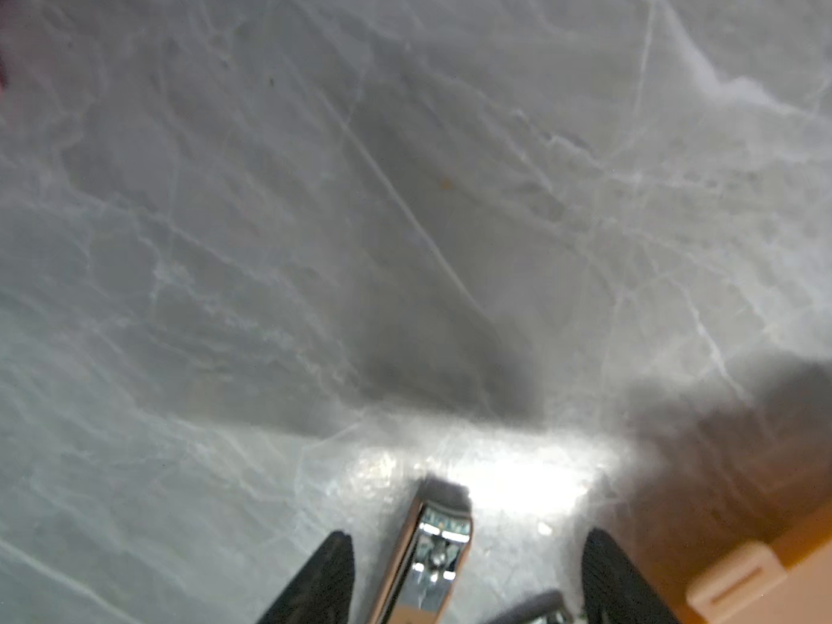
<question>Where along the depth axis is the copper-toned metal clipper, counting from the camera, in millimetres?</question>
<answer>That's 120mm.</answer>
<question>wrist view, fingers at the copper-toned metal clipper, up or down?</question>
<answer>Down, toward the copper-toned metal clipper.</answer>
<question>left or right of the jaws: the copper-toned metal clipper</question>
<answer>Left for the copper-toned metal clipper.</answer>
